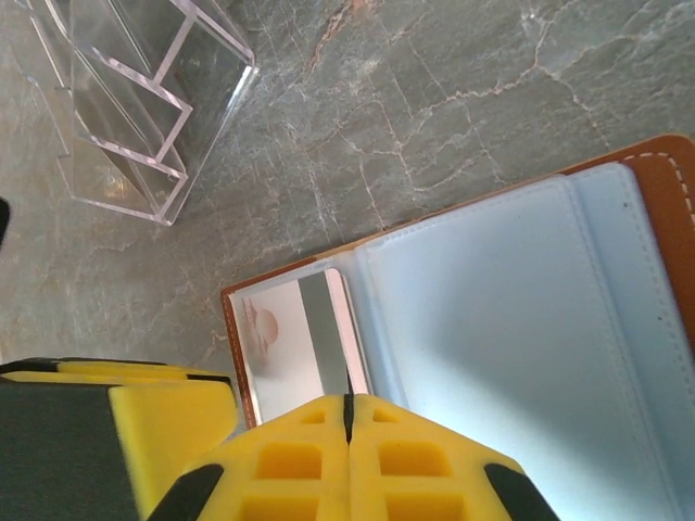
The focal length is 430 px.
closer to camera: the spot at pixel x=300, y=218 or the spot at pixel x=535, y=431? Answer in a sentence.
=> Of the spot at pixel x=300, y=218 and the spot at pixel x=535, y=431, nearest the camera position is the spot at pixel x=535, y=431.
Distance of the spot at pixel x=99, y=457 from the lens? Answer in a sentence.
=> The range from the camera to the spot at pixel x=99, y=457 is 10.9 cm.
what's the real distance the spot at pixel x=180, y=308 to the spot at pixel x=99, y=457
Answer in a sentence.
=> The distance from the spot at pixel x=180, y=308 to the spot at pixel x=99, y=457 is 10.7 cm.
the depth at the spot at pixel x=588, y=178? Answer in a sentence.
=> From the look of it, the spot at pixel x=588, y=178 is 8.8 cm from the camera.
